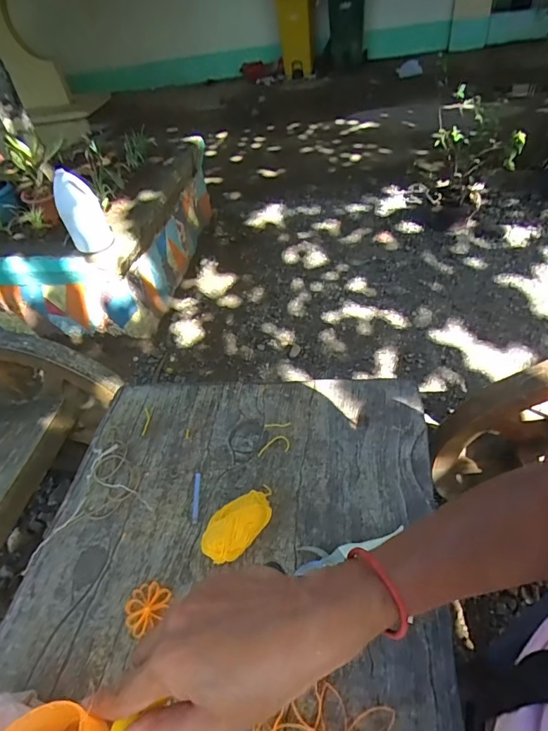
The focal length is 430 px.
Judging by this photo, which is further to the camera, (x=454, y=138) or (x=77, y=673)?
(x=454, y=138)

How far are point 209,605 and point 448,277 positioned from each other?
228.5 cm

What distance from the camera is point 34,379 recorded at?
1.247 meters

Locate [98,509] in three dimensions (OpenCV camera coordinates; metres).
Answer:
(-0.291, 0.239, 0.711)

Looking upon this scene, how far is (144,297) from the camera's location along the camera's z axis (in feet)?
6.271

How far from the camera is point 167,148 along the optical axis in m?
2.249

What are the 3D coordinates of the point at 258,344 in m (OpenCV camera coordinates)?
(-0.070, -0.096, 1.982)

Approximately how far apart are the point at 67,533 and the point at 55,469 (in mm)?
1041

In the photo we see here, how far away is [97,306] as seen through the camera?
1891 millimetres

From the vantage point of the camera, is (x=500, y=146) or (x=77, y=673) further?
(x=500, y=146)

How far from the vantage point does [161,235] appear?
2021 millimetres

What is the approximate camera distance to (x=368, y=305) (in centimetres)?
211.1

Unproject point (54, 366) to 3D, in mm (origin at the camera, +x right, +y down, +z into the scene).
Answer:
(-585, 3, 1143)

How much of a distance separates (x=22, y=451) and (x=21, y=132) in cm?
134.1

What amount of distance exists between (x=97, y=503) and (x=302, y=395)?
0.405m

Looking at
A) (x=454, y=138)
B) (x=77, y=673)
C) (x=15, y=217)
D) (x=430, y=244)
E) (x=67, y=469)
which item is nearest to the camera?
(x=77, y=673)

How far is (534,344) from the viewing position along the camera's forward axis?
1824mm

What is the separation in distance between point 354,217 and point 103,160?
1.440 m

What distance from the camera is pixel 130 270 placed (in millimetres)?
1806

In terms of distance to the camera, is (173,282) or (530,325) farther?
(173,282)

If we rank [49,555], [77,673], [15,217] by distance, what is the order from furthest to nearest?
[15,217] → [49,555] → [77,673]

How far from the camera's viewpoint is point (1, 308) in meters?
1.971

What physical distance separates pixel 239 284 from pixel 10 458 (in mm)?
1445
